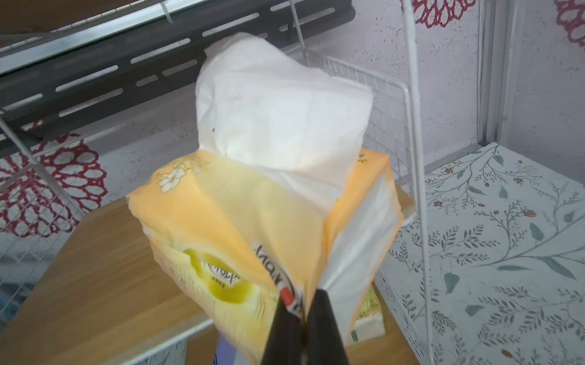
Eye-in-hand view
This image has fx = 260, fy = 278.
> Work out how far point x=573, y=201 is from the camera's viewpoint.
38.9 cm.
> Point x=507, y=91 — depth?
48.8 cm.
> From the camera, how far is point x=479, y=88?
51.8 cm.
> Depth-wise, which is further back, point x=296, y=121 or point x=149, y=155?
Point x=149, y=155.
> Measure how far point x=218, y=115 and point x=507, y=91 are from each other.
59.4 cm.
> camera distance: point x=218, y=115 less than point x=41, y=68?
Yes.
